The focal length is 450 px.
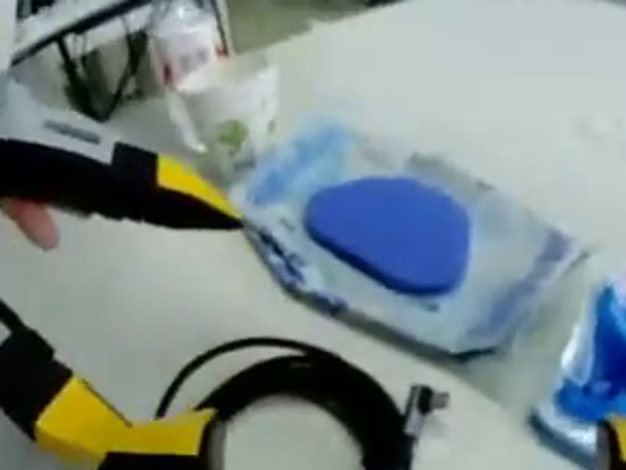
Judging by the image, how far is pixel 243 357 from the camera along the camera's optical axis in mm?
224

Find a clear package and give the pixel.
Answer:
(393,237)

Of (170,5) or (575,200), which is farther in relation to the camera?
(170,5)

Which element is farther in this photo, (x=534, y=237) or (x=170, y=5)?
(x=170, y=5)

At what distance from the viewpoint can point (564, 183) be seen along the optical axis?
27.7cm

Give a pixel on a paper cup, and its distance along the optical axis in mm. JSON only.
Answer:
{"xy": [230, 110], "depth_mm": 300}

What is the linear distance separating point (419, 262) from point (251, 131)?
6.12 inches

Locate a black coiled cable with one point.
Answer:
(393, 453)

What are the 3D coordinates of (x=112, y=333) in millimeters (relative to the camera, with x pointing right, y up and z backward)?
(-123, -58, -251)

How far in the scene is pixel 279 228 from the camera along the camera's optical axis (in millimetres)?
281

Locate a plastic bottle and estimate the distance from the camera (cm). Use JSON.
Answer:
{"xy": [183, 22], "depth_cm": 32.5}

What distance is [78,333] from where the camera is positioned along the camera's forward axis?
0.256 metres

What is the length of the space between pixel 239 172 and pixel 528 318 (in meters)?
0.231

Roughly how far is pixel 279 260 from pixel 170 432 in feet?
0.573

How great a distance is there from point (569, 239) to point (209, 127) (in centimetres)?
24.5

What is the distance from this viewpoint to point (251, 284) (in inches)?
10.32

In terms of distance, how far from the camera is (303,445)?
182 millimetres

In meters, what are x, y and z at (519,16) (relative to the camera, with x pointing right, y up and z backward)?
(0.312, 0.347, -0.600)

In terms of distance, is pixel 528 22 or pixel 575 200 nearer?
pixel 575 200

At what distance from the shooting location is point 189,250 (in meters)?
0.297

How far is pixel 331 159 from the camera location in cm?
32.0
